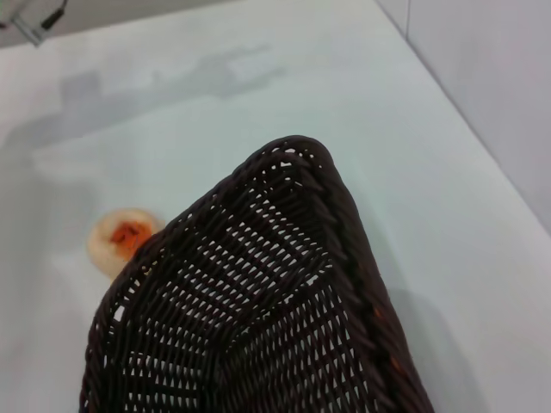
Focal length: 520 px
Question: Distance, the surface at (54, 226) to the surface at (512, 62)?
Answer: 42 cm

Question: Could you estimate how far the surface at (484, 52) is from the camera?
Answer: 46 cm

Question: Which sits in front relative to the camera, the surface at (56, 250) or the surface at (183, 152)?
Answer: The surface at (56, 250)

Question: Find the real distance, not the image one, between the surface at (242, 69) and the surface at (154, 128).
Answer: 14 cm

